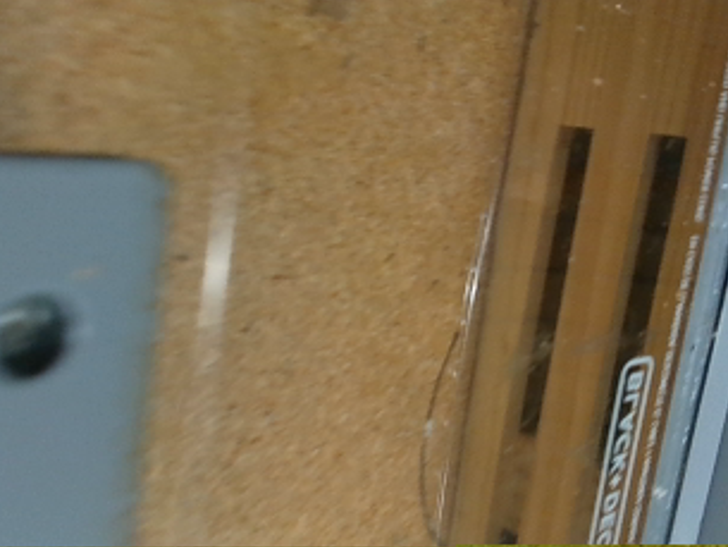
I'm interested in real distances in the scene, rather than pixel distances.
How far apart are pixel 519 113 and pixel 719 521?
0.118 m

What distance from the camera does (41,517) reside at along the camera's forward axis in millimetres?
62

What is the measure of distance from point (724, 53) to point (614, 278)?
0.060m

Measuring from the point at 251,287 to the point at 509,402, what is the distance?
0.097m

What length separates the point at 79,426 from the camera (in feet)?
0.204

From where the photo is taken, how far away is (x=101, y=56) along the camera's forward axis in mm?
121

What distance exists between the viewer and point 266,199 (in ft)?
0.498

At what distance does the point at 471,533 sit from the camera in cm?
22.8

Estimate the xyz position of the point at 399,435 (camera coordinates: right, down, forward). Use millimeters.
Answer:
(10, 45, 205)

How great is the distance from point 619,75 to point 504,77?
0.030 meters

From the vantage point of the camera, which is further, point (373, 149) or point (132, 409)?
point (373, 149)

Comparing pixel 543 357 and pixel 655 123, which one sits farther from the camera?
pixel 543 357

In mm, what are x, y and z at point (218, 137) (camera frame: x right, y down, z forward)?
(-28, -26, 140)

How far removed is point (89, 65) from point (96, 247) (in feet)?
0.236

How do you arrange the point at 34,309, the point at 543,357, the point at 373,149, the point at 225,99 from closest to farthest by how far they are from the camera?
1. the point at 34,309
2. the point at 225,99
3. the point at 373,149
4. the point at 543,357

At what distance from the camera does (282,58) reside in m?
0.147

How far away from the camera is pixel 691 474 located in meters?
0.176

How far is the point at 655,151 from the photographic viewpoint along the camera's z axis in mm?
184

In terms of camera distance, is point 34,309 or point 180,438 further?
point 180,438

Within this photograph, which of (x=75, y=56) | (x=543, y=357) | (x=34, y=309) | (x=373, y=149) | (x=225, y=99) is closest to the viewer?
(x=34, y=309)

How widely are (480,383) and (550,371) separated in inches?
0.94

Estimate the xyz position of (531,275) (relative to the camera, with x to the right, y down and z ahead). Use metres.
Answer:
(0.048, 0.001, 0.209)

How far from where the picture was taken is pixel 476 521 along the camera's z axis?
0.226 meters
